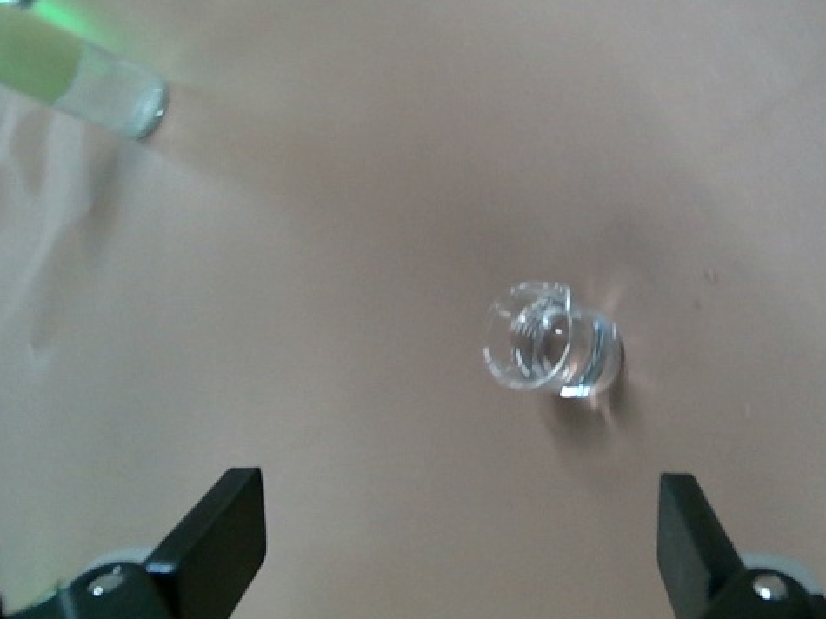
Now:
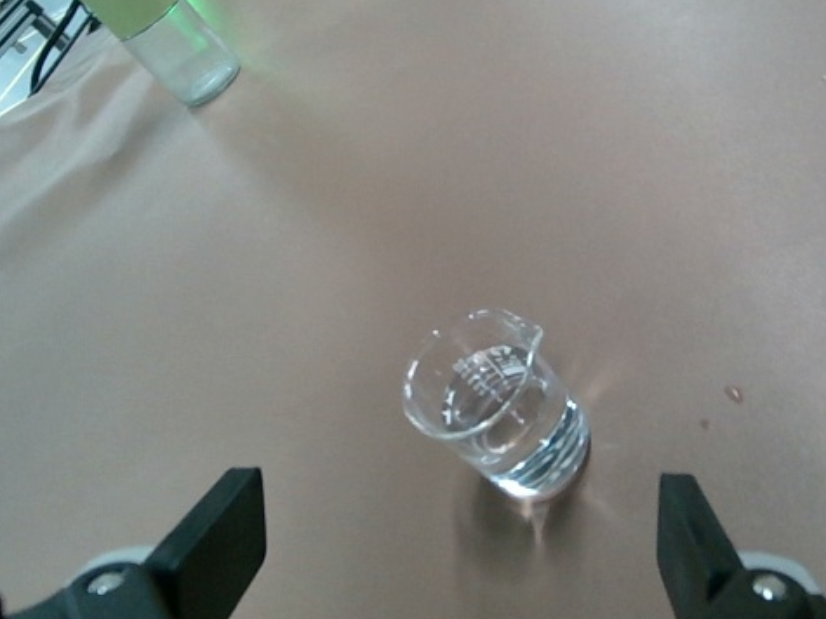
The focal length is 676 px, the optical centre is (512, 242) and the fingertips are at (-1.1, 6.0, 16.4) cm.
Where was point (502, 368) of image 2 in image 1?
[542, 315]
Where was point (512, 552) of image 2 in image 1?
[594, 432]
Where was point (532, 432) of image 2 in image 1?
[584, 351]
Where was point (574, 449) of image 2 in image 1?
[612, 348]
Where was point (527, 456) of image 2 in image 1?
[585, 369]
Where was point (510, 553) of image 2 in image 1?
[593, 433]
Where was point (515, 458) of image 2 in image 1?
[578, 374]
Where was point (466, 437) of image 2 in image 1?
[548, 380]
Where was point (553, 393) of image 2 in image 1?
[586, 318]
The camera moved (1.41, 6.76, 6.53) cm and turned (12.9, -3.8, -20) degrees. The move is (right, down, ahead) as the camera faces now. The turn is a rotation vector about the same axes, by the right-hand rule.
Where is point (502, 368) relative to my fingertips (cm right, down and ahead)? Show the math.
In image 1: (542, 315)
Lens distortion: small
Without the rotation = (542, 315) rotated by (-12.9, 3.8, 20) degrees = (533, 487)
Shift in y = 487 - 368 = 119 px
Pixels from centre = 487 - 242 = 245 px
Depth = (focal length * move down - pixels from centre * move ahead) / shift = (676 * 6.76 - 245 * 6.53) / 119 = (4569.76 - 1599.85) / 119 = 2969.91 / 119 = 25.0 cm
Right of the camera = (x - centre x) * depth / focal length = (502 - 512) * 25.0 / 676 = -0.4 cm
Down from the camera = (y - centre y) * depth / focal length = (368 - 242) * 25.0 / 676 = 4.7 cm
Offset = (right, down, depth) - fingertips = (-0.4, 4.7, 25.0) - (-1.1, 6.0, 16.4) = (0.7, -1.3, 8.6) cm
Between the fingers? no
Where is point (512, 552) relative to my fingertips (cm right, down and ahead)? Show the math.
In image 1: (594, 432)
Lens distortion: small
Without the rotation = (594, 432) rotated by (-12.9, 3.8, 20) degrees = (544, 637)
Shift in y = 637 - 552 = 85 px
Pixels from centre = 637 - 242 = 395 px
Depth = (focal length * move down - pixels from centre * move ahead) / shift = (676 * 6.76 - 395 * 6.53) / 85 = (4569.76 - 2579.35) / 85 = 1990.41 / 85 = 23.4 cm
Right of the camera = (x - centre x) * depth / focal length = (512 - 512) * 23.4 / 676 = 0.0 cm
Down from the camera = (y - centre y) * depth / focal length = (552 - 242) * 23.4 / 676 = 10.7 cm
Offset = (right, down, depth) - fingertips = (0.0, 10.7, 23.4) - (-1.1, 6.0, 16.4) = (1.1, 4.7, 7.0) cm
Between the fingers? no
